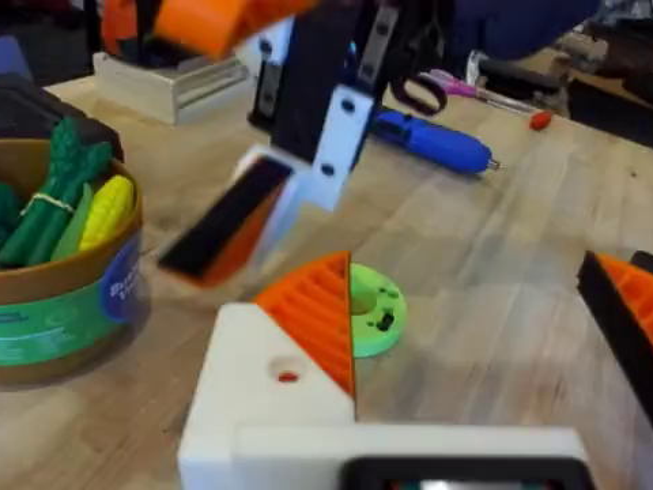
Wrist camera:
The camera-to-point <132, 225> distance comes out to 29.2 centimeters.
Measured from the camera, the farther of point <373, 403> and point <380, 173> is point <380, 173>.
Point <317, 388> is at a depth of 15.0 centimeters.
